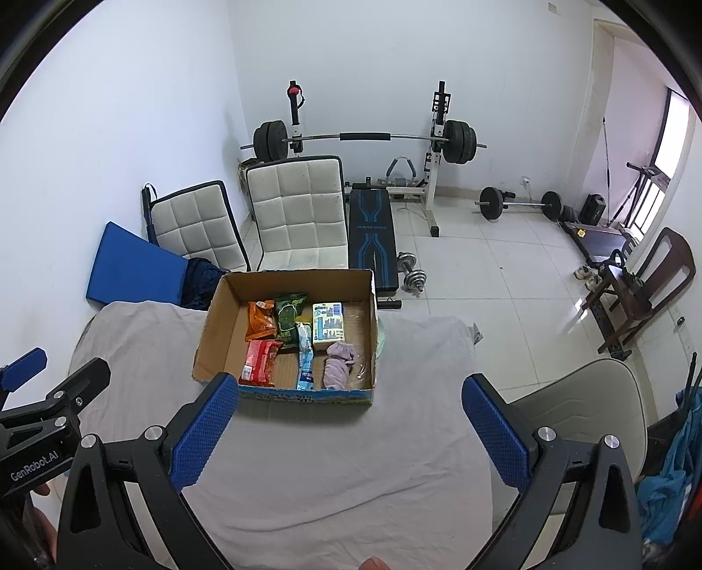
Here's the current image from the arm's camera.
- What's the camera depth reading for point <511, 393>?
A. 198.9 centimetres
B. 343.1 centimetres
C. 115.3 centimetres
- C. 115.3 centimetres
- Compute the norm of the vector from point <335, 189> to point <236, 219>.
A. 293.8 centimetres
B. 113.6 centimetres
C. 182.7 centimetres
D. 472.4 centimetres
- B. 113.6 centimetres
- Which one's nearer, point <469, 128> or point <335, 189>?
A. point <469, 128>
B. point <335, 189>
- B. point <335, 189>
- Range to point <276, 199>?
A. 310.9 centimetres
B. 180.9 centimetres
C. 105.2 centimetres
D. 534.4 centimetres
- C. 105.2 centimetres
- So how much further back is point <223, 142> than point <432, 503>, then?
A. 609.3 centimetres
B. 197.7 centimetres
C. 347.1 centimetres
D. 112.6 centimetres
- D. 112.6 centimetres
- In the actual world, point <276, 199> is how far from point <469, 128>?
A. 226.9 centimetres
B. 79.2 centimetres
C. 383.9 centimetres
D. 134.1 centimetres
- D. 134.1 centimetres
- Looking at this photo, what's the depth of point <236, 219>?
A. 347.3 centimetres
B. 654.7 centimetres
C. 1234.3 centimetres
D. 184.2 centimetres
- D. 184.2 centimetres
